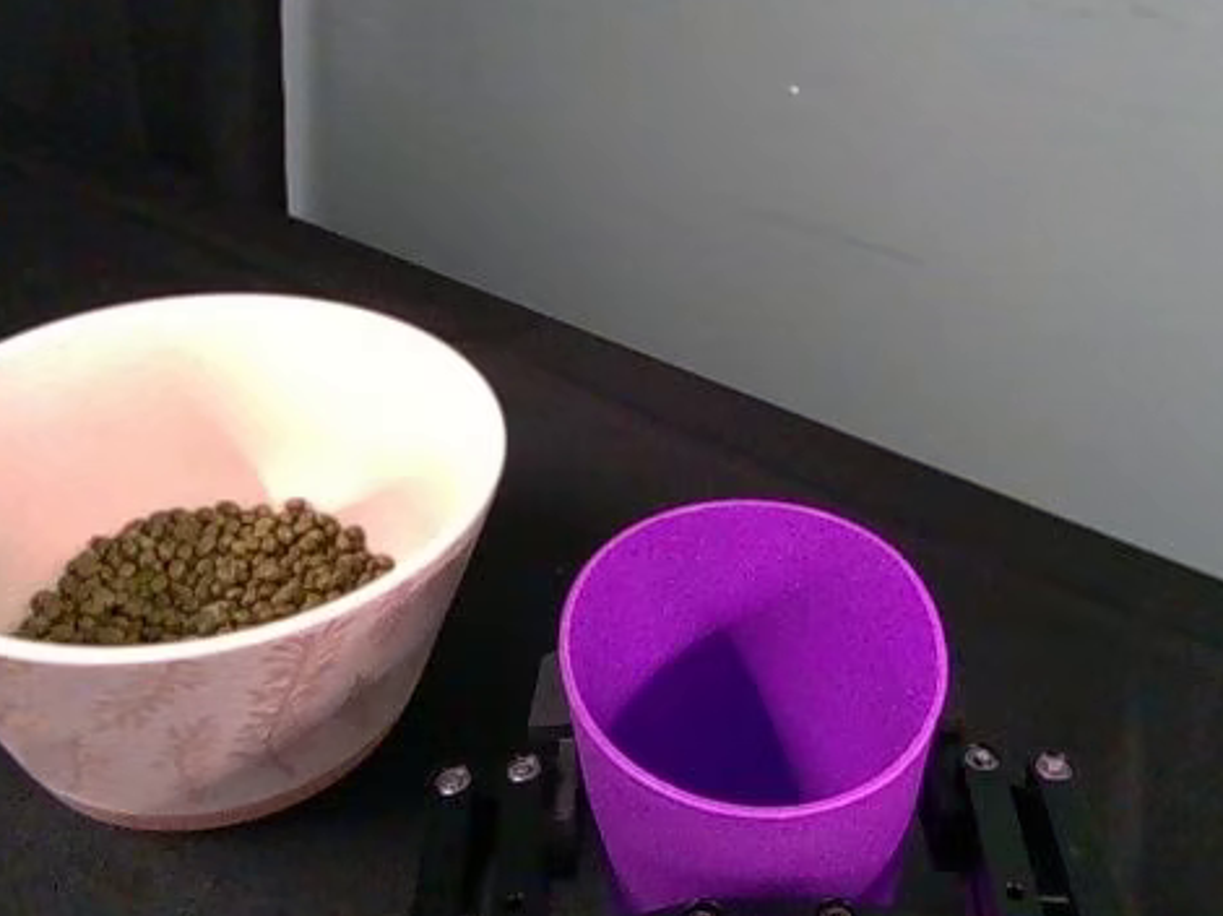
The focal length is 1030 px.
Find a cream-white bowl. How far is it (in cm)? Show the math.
Location: (97, 420)
Edges: (23, 335), (394, 719)
Size in pixels = √((394 - 23)² + (719 - 335)²) = 534 px
Actual size ≈ 13.2 cm
Depth = focal length × actual size / size in pixels = 1030 × 13.2 / 534 = 25.5 cm
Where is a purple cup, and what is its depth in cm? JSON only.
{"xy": [753, 649], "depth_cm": 16.5}
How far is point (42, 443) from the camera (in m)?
0.255
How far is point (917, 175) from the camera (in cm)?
66.3
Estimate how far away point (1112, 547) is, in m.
0.363
